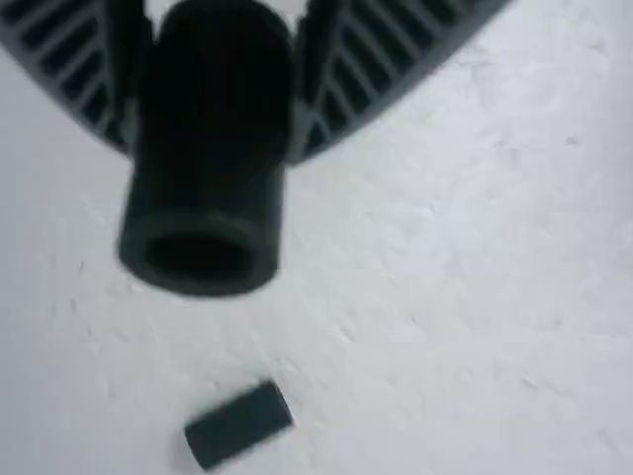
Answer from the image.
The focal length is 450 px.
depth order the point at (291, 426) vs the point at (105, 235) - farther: point at (105, 235)
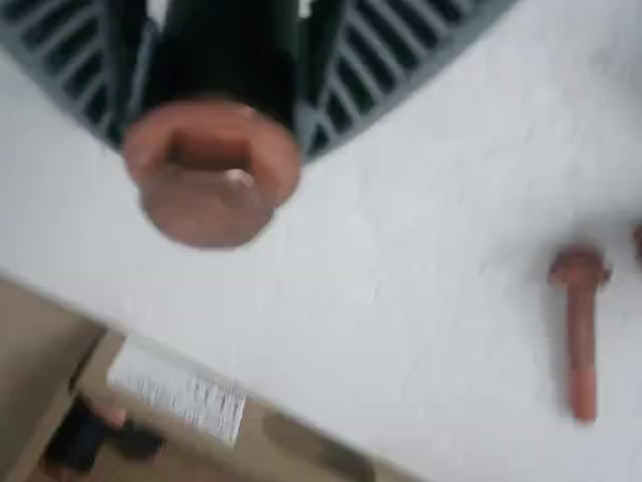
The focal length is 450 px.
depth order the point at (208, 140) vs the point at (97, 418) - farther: point at (97, 418)
